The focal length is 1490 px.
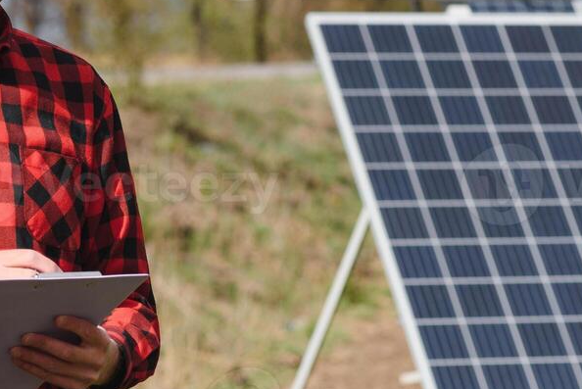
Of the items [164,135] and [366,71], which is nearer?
[366,71]

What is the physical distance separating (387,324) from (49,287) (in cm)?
1003

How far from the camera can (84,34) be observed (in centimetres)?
1842

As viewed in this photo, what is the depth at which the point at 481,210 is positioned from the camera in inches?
241

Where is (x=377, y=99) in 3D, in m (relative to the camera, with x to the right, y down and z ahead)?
(0.37, -0.41, 6.39)

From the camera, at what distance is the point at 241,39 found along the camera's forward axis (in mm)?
35103

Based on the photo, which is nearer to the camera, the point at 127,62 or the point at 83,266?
the point at 83,266

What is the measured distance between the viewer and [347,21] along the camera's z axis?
6720 millimetres

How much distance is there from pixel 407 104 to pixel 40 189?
383 centimetres

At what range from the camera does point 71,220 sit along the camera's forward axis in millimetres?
2774

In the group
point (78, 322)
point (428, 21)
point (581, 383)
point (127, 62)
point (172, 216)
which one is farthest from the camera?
point (127, 62)

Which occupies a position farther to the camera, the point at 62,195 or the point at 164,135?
the point at 164,135

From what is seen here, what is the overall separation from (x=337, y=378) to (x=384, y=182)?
4.86 meters

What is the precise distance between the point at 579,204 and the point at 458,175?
525mm

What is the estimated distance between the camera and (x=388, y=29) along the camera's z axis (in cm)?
673

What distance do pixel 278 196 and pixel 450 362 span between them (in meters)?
9.08

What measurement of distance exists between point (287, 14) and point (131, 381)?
31.7 metres

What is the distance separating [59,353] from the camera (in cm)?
249

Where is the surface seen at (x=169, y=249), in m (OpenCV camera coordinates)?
(-1.02, 0.46, 12.49)

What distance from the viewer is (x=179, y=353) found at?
10.7 metres

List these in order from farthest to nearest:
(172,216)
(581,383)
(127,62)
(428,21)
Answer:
(127,62), (172,216), (428,21), (581,383)

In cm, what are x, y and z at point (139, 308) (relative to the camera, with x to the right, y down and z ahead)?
(-29, 22, 286)

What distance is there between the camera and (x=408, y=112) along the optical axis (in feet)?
20.9
